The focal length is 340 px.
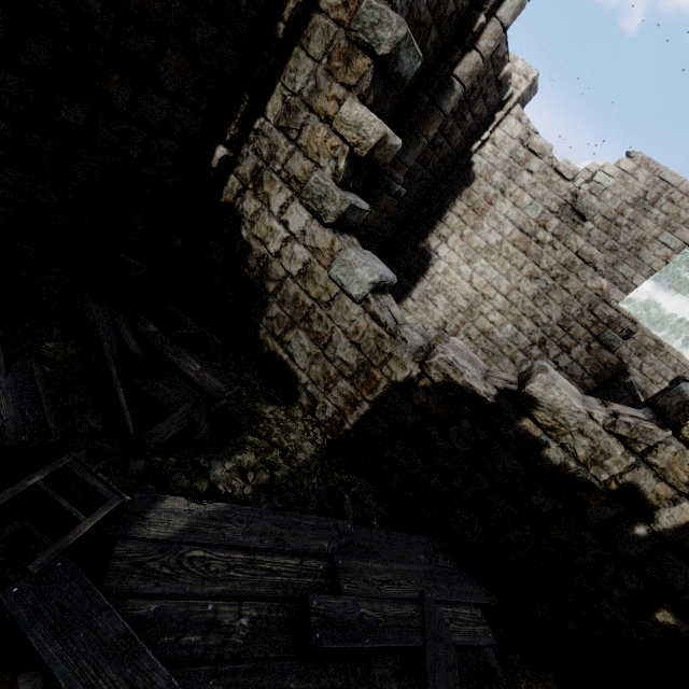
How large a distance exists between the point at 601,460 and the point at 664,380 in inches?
602

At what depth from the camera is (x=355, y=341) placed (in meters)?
4.88

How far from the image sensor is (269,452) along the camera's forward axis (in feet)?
14.6

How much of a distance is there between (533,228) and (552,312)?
2.91 metres

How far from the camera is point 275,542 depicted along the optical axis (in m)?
3.32

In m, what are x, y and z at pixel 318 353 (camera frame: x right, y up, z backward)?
(-0.40, -0.14, -5.19)

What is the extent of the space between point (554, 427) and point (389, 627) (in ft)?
8.85

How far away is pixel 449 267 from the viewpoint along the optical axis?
12945 millimetres

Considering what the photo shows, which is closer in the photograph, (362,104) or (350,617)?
(350,617)

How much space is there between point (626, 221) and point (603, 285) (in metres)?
5.62

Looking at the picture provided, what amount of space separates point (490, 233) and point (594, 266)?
340 cm

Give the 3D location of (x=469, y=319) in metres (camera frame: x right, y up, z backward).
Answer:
(4.70, 0.95, -12.91)

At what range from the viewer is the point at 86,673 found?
6.62 ft

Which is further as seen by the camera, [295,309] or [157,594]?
[295,309]

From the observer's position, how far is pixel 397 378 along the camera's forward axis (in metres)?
4.69

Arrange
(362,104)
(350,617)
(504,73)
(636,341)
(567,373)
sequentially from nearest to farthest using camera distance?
(350,617), (362,104), (504,73), (567,373), (636,341)

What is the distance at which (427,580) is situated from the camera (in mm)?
4031

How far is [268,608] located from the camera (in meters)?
2.88

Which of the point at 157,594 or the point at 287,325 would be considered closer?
the point at 157,594

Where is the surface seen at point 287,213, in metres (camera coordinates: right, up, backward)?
(-0.83, 1.92, -5.05)

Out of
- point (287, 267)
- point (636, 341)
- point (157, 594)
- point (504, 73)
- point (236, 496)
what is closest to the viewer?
point (157, 594)

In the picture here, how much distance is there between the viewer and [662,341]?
47.9 ft

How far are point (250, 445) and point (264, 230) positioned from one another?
3158 mm
